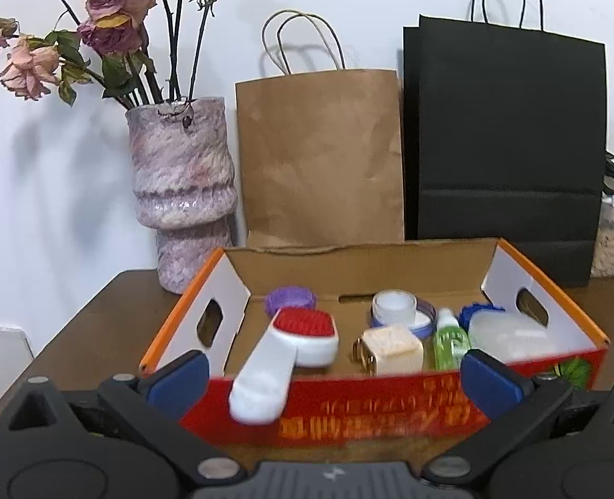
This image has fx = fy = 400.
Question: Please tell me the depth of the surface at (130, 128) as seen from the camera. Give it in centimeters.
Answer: 41.8 cm from the camera.

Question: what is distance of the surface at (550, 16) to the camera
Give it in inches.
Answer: It's 16.5 in away.

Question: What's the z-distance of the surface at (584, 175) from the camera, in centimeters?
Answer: It's about 39.0 cm away.

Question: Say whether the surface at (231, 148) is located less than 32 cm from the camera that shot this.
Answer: no

